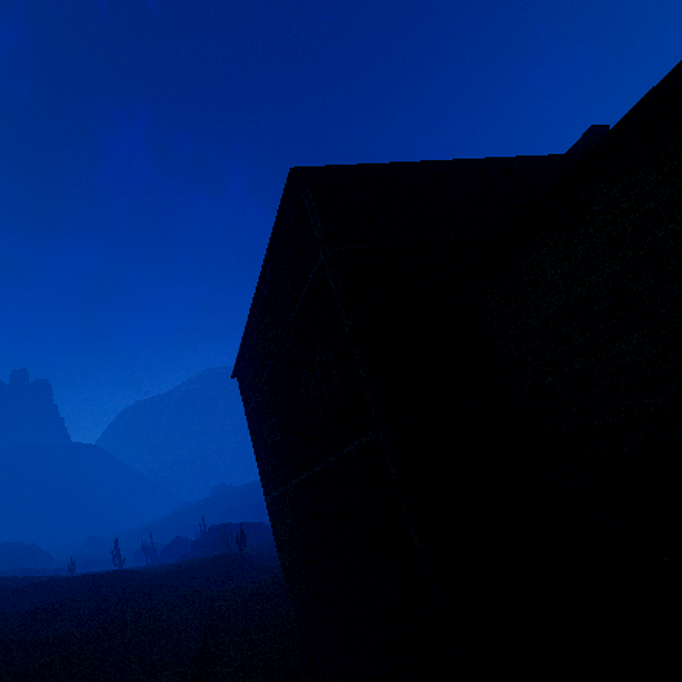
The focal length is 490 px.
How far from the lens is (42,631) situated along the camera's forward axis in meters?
31.1

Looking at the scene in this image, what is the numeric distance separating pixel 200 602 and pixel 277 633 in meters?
13.8

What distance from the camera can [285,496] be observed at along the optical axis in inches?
778

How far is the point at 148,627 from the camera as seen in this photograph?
27868 mm

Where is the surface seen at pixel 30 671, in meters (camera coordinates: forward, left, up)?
(20.63, 11.16, -11.81)

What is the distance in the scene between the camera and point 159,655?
24001mm

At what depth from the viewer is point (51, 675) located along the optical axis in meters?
20.6

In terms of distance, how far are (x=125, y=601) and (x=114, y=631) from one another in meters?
11.0

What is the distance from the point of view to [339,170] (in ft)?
37.8

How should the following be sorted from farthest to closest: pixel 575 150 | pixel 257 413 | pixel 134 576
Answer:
pixel 134 576 → pixel 257 413 → pixel 575 150

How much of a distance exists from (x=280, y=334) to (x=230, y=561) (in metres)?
39.3

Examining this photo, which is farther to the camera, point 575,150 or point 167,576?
point 167,576

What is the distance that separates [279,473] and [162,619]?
15432 mm

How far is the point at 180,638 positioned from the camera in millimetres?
26767

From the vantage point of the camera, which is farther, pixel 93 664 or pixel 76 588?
pixel 76 588

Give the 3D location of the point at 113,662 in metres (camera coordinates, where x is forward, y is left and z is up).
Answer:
(22.66, 9.07, -12.81)

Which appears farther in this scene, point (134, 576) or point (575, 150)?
point (134, 576)

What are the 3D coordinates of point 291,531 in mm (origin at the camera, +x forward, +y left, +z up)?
(19896, 1730, -7036)

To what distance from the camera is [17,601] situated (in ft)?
140

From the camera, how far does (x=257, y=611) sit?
94.4 ft

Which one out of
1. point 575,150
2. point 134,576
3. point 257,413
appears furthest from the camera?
point 134,576

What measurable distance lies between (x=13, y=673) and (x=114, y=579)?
27689mm

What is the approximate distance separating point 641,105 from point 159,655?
2719 cm
